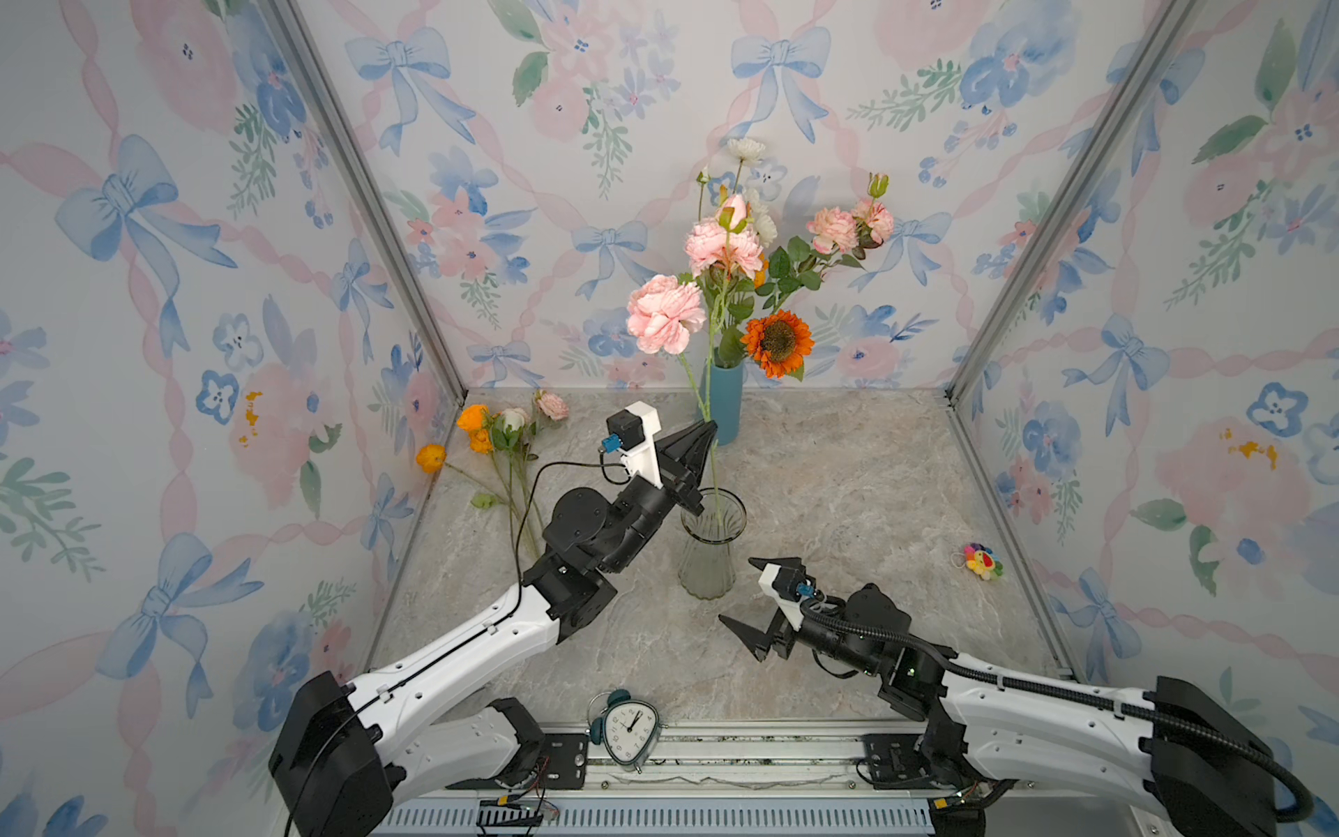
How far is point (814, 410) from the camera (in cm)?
120.2
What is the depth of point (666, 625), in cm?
88.9
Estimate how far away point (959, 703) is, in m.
0.56
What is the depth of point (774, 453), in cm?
112.3
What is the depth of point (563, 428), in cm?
116.9
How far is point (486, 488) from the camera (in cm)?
105.8
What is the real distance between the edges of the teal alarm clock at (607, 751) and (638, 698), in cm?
8.0
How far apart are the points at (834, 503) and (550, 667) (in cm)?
60.9
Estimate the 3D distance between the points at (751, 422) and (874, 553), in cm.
38.2
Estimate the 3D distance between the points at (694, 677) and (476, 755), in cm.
36.0
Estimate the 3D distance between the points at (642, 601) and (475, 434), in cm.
51.8
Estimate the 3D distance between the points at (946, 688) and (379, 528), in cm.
93.1
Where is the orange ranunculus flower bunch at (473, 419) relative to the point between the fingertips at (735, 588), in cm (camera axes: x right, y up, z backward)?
-52.1, 26.0, -37.2
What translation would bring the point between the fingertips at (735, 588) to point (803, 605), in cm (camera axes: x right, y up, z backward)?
8.1, -0.4, 6.4
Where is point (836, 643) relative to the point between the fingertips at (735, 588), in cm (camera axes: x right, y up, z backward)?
11.8, -4.6, 8.7
